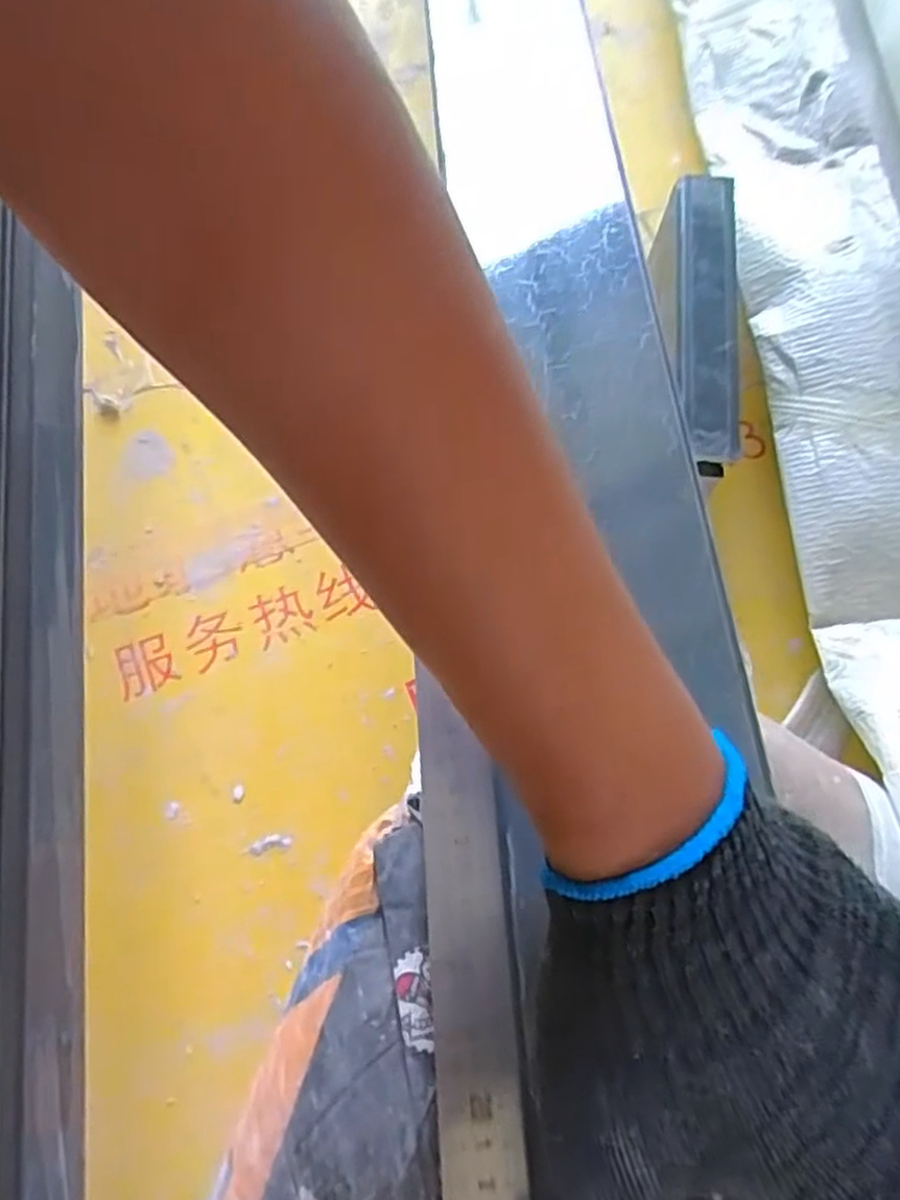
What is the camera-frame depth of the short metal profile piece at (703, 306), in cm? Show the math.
Edges: (708, 176), (706, 470)
Actual size across the line of sight ≈ 20.1 cm
Size in pixels = √((708 - 706)² + (470 - 176)²) = 294 px
Focal length ≈ 780 px
Depth = focal length · actual size / size in pixels = 780 · 20.1 / 294 = 53.3 cm
